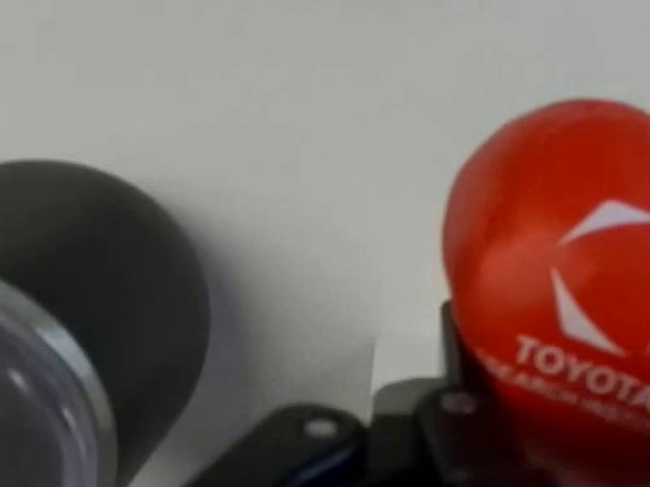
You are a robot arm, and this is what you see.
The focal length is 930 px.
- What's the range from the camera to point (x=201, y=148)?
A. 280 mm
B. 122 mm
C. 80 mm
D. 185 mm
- A. 280 mm
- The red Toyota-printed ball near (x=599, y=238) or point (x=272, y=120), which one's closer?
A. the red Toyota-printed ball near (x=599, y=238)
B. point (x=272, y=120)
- A. the red Toyota-printed ball near (x=599, y=238)
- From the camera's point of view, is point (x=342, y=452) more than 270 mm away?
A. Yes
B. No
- B. No
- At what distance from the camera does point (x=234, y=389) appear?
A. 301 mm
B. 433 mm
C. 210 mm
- A. 301 mm
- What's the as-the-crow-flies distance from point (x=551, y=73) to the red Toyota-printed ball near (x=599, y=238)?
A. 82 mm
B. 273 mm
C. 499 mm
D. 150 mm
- D. 150 mm
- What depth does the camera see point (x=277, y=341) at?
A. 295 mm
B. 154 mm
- A. 295 mm
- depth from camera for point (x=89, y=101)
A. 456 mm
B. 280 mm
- B. 280 mm
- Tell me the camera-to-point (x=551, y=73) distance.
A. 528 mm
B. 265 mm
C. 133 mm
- B. 265 mm
